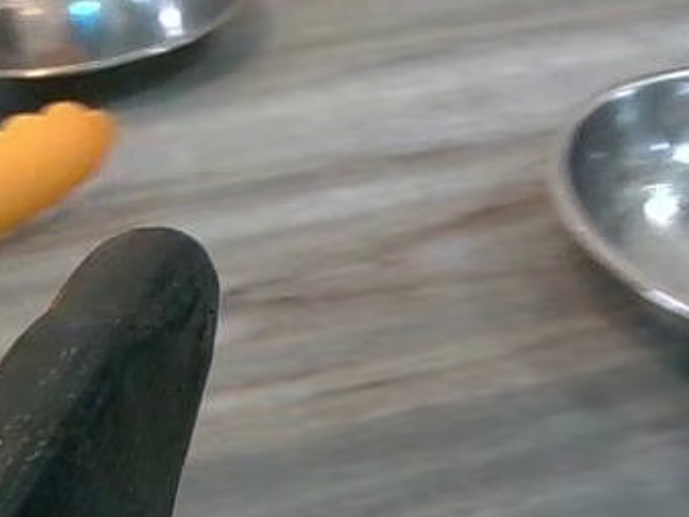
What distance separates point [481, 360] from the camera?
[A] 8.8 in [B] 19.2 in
A
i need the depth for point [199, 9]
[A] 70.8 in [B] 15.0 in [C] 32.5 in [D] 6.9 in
B
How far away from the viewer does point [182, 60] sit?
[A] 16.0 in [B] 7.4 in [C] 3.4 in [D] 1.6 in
A
